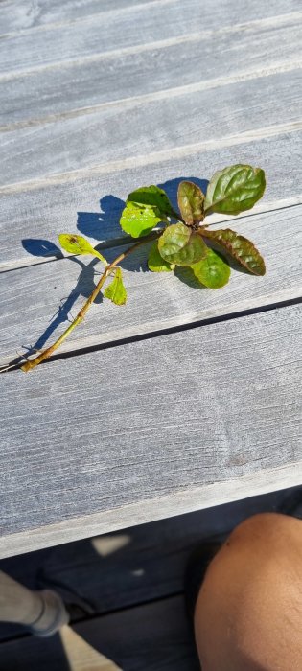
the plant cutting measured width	5.8cm
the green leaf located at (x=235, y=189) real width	2.3cm
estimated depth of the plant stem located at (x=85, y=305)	39.9cm
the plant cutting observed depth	39.4cm
